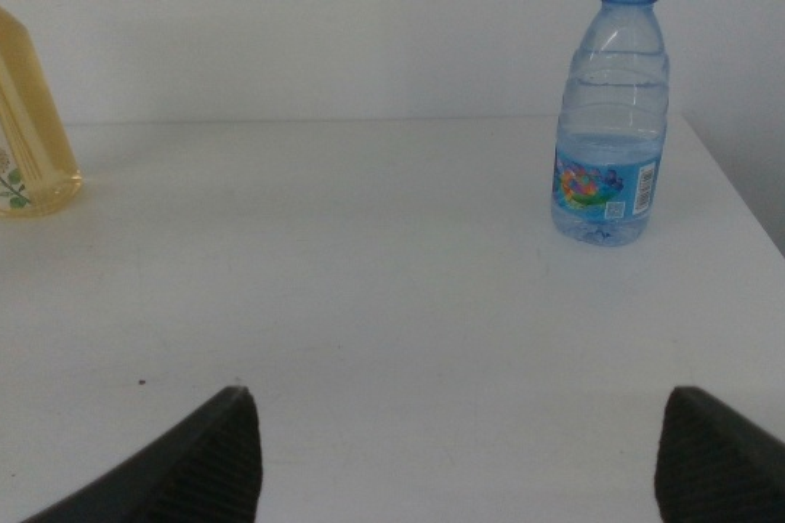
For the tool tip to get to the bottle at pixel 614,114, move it 104 millimetres right, 17 millimetres up and 294 millimetres forward.
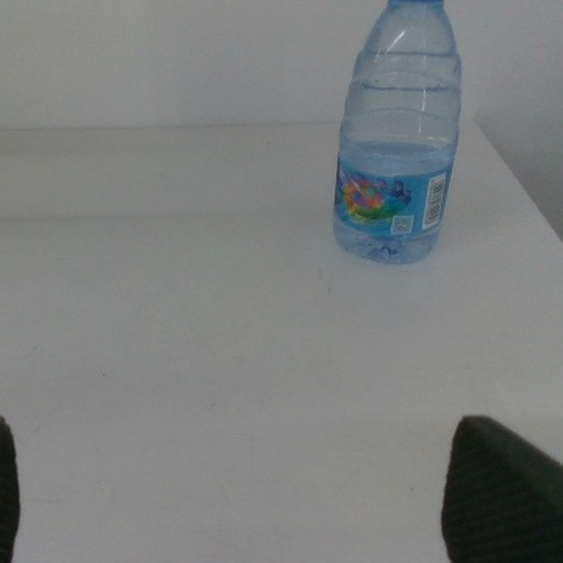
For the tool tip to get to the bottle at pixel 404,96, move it 105 millimetres right, 32 millimetres up and 292 millimetres forward.
